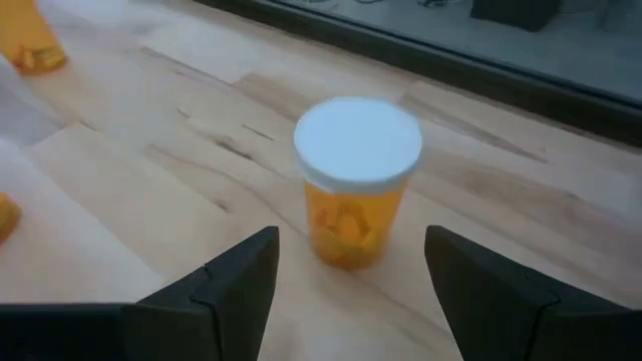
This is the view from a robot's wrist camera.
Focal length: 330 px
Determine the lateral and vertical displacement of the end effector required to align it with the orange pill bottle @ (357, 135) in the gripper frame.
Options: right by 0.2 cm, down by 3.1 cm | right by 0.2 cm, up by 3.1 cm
right by 0.2 cm, up by 3.1 cm
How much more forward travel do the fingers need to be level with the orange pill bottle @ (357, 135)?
1.9 cm
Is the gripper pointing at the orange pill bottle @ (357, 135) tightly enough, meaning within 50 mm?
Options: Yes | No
Yes
